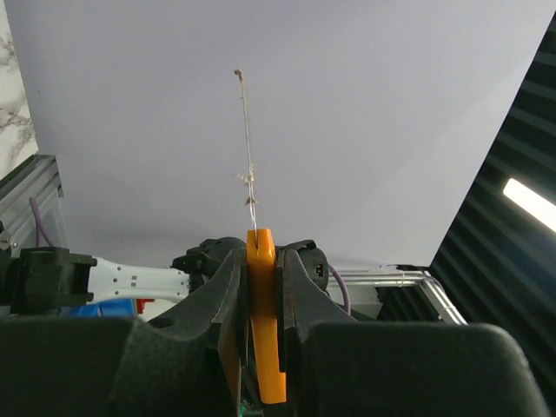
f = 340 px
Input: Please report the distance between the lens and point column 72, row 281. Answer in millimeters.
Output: 434 millimeters
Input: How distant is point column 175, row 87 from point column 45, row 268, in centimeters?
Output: 38.4 centimeters
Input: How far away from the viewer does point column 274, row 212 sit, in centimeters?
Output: 82.0 centimeters
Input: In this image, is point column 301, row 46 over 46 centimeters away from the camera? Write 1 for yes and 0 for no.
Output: 1
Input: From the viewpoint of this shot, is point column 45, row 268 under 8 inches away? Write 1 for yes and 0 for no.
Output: 0
